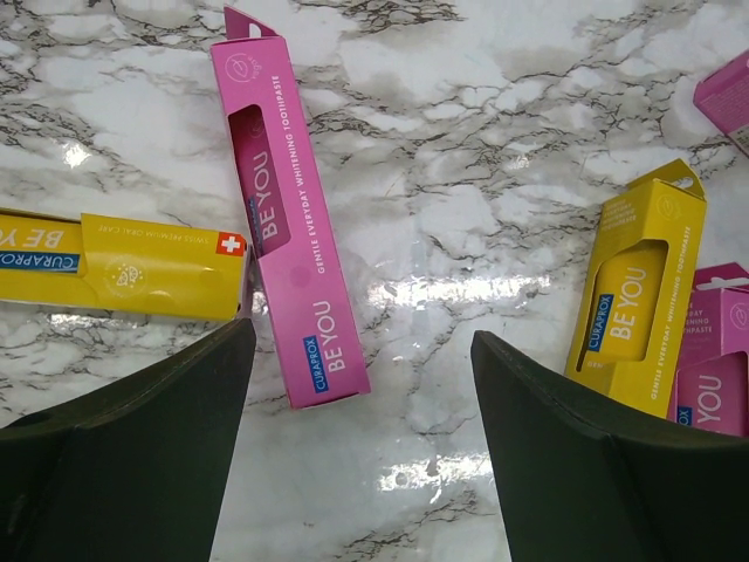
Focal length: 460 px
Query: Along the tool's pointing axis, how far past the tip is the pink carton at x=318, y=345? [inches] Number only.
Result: 0.7
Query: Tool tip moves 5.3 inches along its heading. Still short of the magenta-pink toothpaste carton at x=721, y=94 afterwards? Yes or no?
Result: Yes.
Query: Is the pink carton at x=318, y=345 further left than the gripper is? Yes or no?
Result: Yes.
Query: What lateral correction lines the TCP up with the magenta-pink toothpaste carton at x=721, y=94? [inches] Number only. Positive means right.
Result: 8.4
